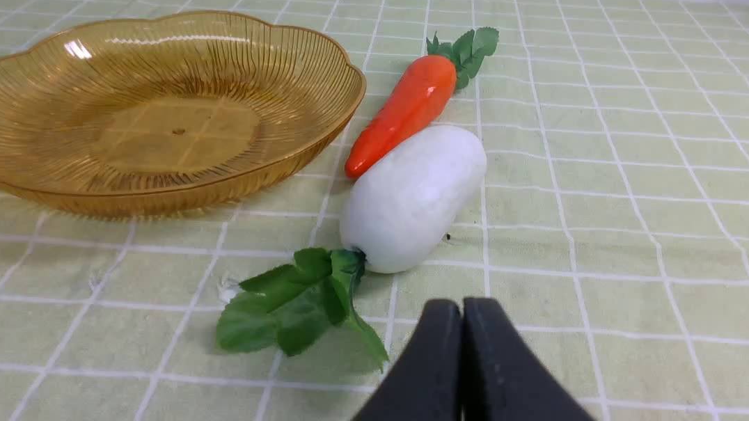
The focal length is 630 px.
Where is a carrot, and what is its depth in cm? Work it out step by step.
Pixel: (438, 74)
Edge pixels: (397, 83), (438, 115)
Apparent size = √((438 - 397)² + (115 - 83)²) = 52 px
True size ≈ 3.7 cm
Distance from the camera = focal length · true size / apparent size = 630 · 3.7 / 52 = 44.8 cm
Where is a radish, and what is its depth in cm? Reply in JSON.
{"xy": [411, 193], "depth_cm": 31.4}
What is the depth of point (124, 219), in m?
0.353
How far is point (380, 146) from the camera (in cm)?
40.1
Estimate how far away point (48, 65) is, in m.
0.445
